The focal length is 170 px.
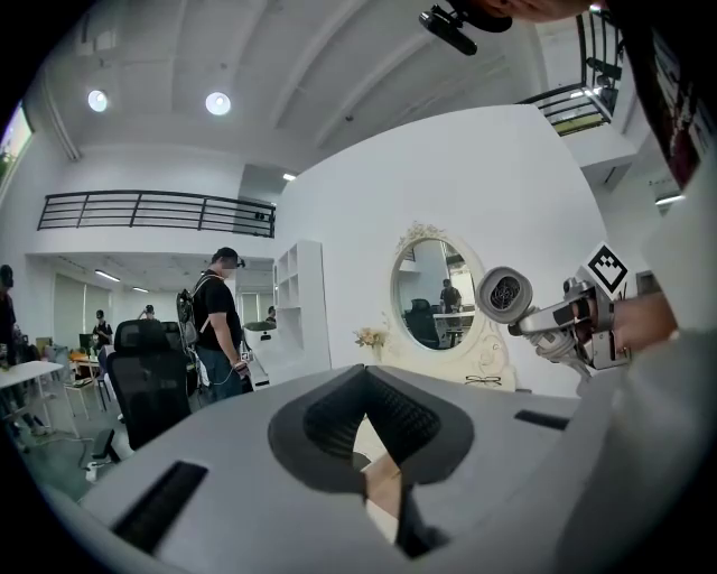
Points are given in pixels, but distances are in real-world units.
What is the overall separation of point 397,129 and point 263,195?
5.21 metres

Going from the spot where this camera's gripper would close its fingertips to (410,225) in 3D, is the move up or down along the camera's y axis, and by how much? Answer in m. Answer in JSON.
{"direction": "up", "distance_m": 0.360}

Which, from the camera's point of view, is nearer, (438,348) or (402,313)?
(438,348)

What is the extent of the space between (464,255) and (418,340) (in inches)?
19.28

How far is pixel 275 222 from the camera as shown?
3383 mm

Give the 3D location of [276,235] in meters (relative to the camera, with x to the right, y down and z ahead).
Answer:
(-1.715, -0.986, 3.186)

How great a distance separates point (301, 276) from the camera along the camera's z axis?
58.96 inches

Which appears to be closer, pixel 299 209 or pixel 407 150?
pixel 407 150

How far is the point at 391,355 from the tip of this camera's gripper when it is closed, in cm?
94.0

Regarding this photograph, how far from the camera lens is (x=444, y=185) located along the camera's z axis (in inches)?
29.70

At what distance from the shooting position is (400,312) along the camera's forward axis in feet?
3.11

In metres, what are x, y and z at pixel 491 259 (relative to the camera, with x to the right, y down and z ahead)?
(0.554, -0.104, 0.610)

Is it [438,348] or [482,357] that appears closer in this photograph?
[482,357]

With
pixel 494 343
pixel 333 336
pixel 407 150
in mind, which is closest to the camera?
pixel 494 343

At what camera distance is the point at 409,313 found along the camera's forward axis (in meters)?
0.91

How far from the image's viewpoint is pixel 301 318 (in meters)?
1.42

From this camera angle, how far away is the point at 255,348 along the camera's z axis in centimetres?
205.6

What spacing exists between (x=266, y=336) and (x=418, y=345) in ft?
7.56

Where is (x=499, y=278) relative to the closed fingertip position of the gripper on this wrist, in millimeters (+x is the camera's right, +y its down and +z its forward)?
(161, -60, 62)

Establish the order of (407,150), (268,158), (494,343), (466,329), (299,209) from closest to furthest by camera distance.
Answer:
(494,343), (466,329), (407,150), (299,209), (268,158)

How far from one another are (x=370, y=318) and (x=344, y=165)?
4.692 feet

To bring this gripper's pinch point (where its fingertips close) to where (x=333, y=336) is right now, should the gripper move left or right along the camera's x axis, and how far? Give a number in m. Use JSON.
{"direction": "left", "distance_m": 0.251}

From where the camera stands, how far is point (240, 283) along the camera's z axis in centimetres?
499.9

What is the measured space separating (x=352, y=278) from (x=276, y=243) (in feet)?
8.45

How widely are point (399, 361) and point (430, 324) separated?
0.953 feet

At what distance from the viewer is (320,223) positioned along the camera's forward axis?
1.70 m

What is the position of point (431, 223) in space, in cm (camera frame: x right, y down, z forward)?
(36.3, -30.7, 79.4)
